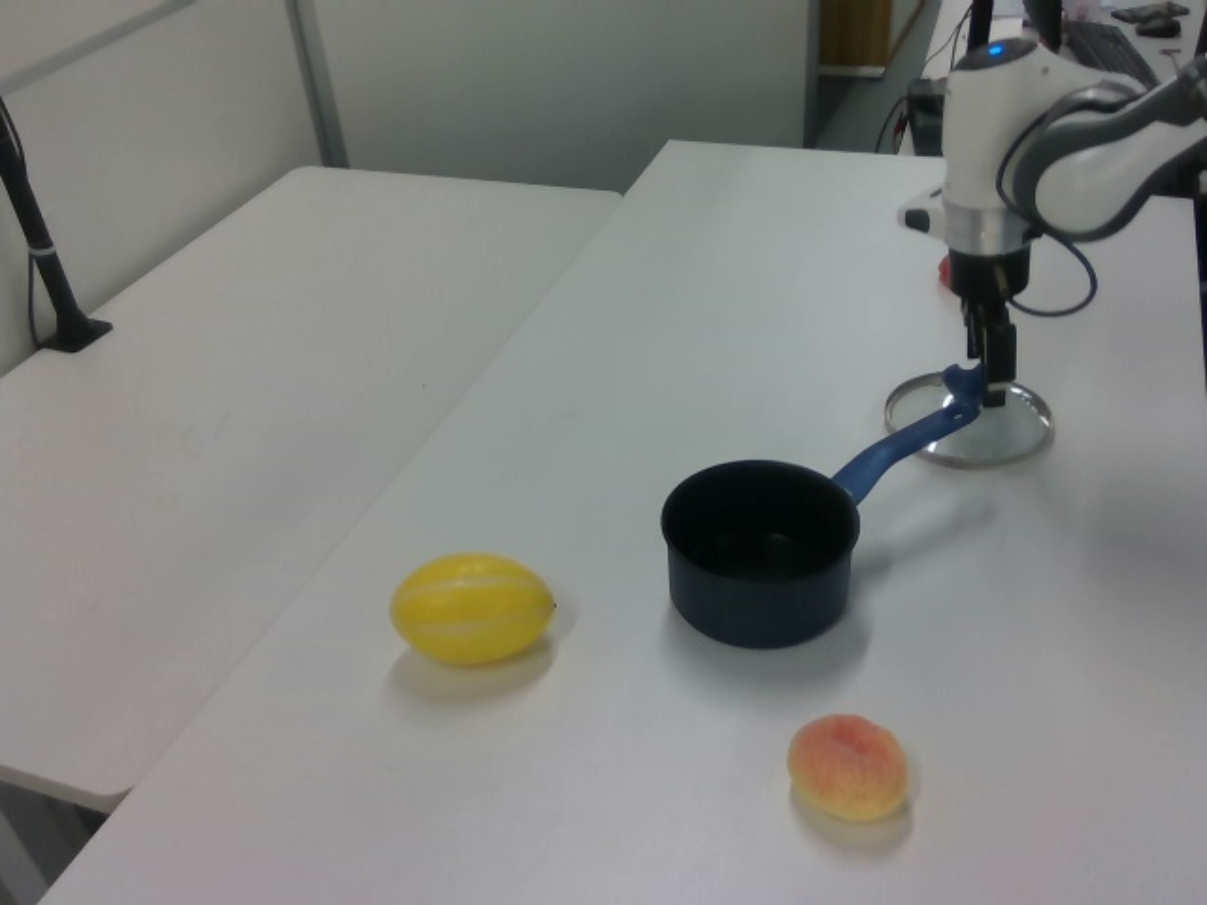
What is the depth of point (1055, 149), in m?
0.912
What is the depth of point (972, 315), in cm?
113.4
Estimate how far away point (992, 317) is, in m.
1.113
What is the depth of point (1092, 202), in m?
0.909
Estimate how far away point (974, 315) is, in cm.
113.4
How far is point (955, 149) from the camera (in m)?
1.026
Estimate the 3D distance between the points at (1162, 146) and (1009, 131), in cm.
14.6
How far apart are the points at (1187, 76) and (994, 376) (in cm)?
33.4
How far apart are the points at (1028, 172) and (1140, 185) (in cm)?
8.4
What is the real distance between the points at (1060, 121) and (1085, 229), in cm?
9.1
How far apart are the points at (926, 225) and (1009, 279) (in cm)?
9.4
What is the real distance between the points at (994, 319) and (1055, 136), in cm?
23.0
